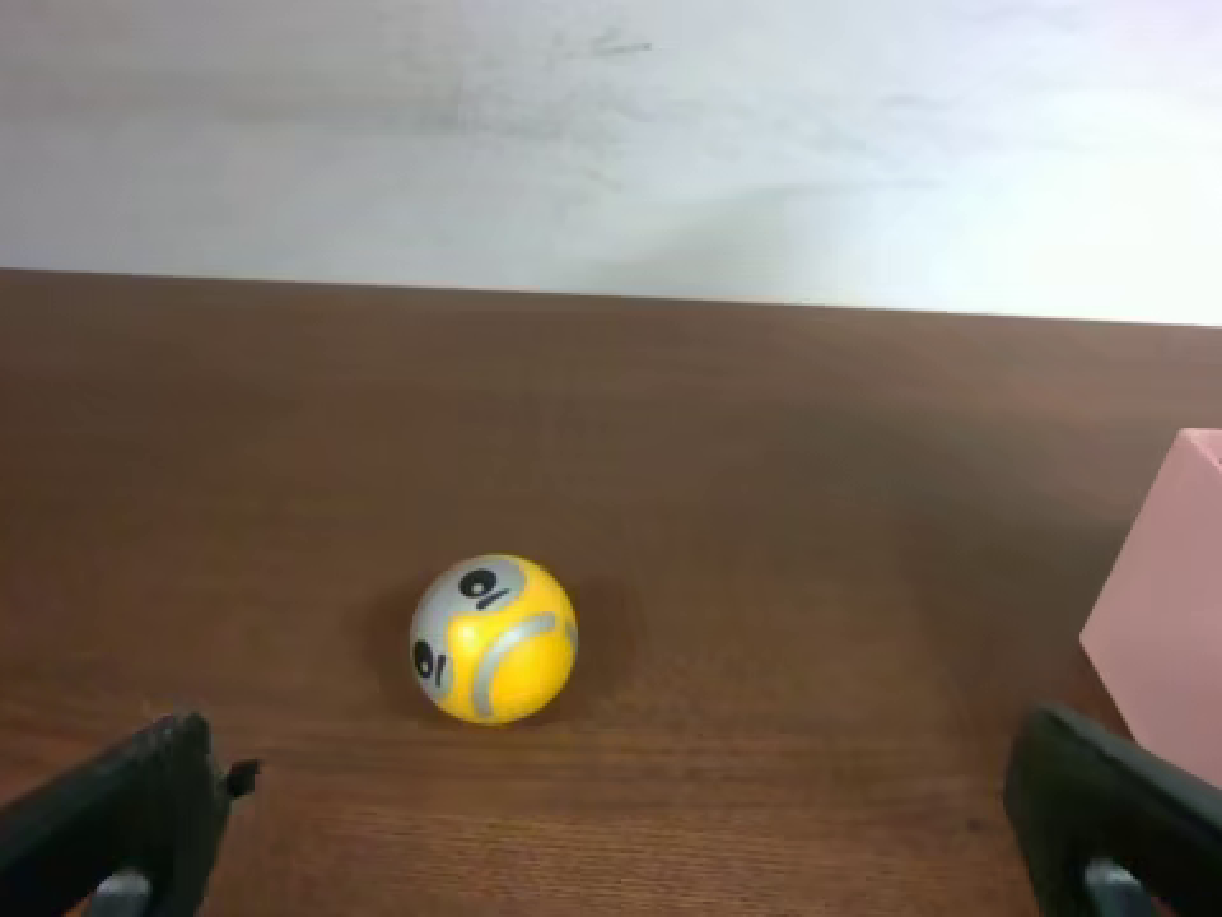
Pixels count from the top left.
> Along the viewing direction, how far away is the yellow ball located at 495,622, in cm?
27.4 cm.
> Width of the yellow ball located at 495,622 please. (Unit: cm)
5.7 cm.
